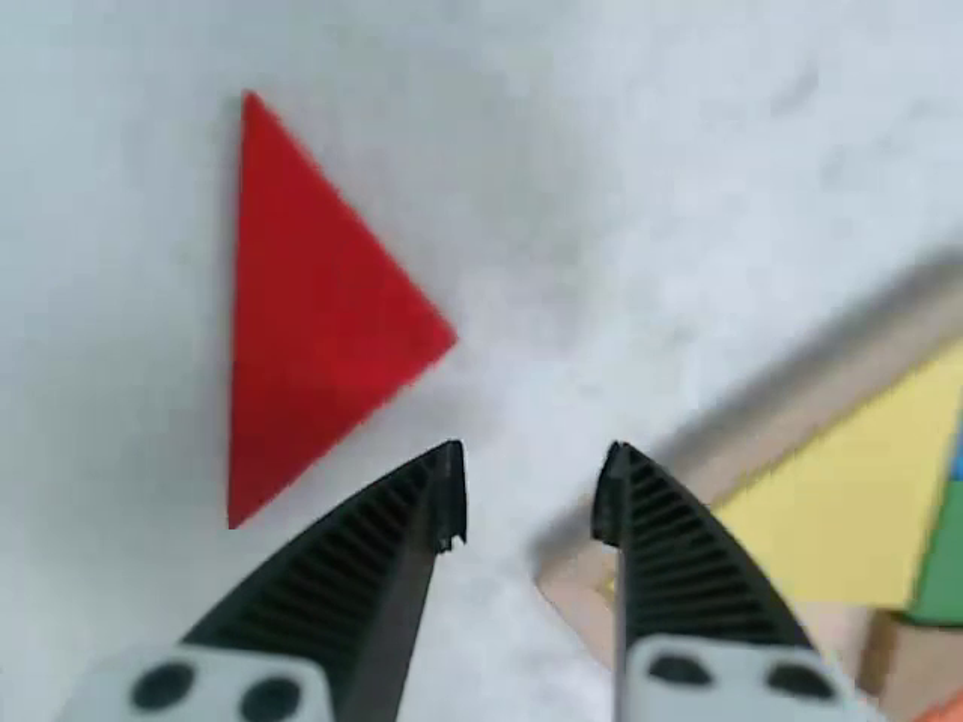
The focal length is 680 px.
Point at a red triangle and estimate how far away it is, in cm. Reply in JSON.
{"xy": [336, 330], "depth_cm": 14.6}
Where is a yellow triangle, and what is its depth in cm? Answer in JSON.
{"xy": [834, 522], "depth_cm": 14.8}
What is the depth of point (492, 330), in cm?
14.9
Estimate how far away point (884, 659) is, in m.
0.158
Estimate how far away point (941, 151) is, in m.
0.139
